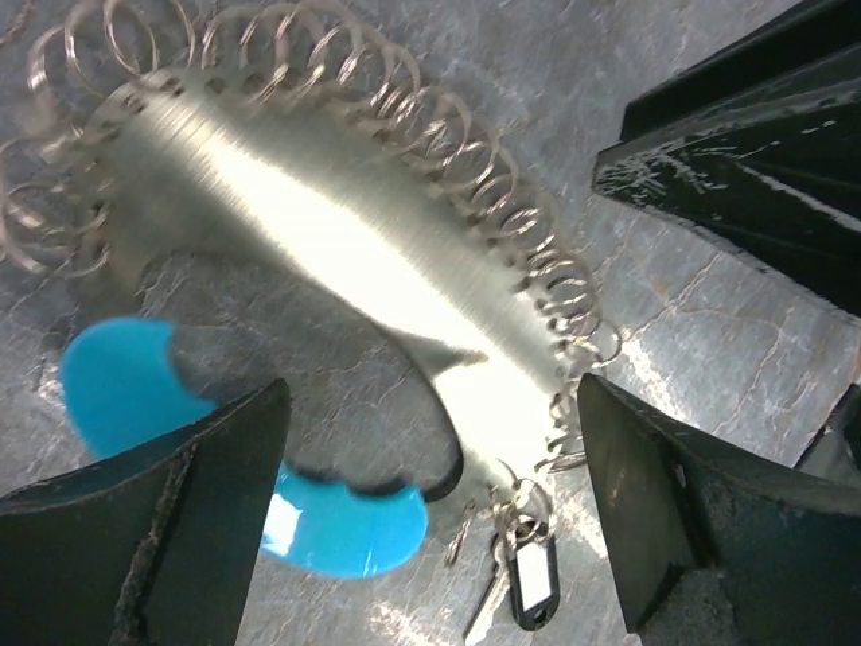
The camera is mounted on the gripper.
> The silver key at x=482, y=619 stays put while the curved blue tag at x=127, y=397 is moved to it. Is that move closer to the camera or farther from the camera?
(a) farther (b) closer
a
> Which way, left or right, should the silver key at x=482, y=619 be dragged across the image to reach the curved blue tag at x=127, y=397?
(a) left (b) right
a
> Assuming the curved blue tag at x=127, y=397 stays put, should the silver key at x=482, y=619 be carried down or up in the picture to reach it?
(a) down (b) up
b
